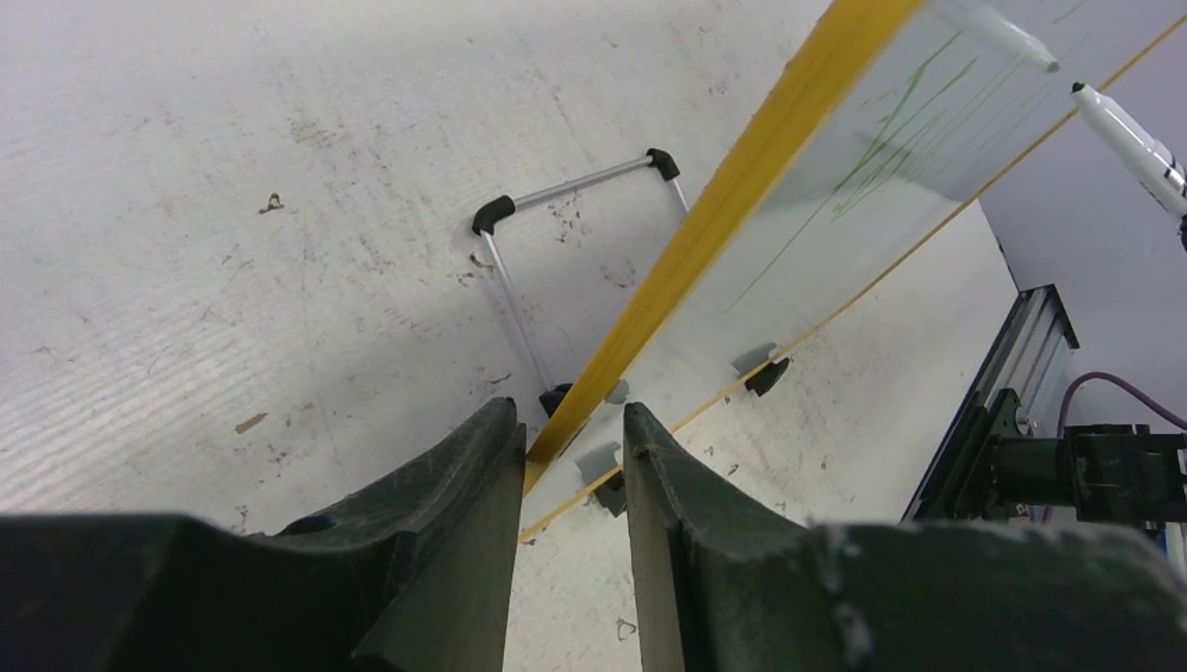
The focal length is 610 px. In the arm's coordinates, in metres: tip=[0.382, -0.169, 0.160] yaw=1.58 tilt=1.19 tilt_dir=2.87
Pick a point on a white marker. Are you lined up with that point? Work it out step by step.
White marker: pixel (1140, 150)
Where the gripper would land if lowered straight down: (388, 439)
Error right in the picture ≈ 0.160 m
Error up in the picture ≈ 0.087 m
Picture right, in the arm's axes = (cos(yaw), sin(yaw)) = (cos(1.58), sin(1.58)) = (-0.009, 1.000)
Picture up, in the arm's axes = (-sin(yaw), cos(yaw)) = (-1.000, -0.009)
Move = error right × picture right + error up × picture up = 0.160 × (-0.009, 1.000) + 0.087 × (-1.000, -0.009) = (-0.088, 0.159) m
New position = tip + move = (0.382, -0.169) + (-0.088, 0.159) = (0.294, -0.010) m
Distance to move = √((-0.088)² + 0.159²) = 0.182 m
Lined up (within 0.02 m)? 0.182 ≥ 0.02, so no
